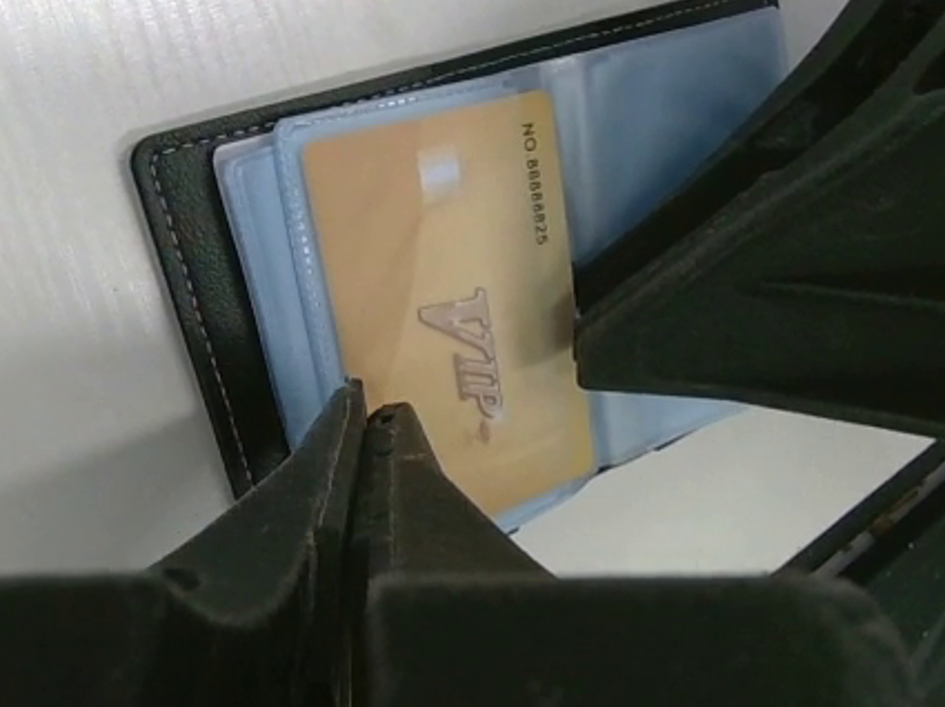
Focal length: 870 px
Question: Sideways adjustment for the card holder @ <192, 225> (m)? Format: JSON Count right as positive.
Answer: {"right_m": -0.033}

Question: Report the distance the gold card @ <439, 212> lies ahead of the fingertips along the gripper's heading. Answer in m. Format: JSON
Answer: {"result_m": 0.040}

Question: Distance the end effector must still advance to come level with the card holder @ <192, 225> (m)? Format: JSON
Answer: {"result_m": 0.027}

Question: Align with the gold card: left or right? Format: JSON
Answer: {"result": "right"}

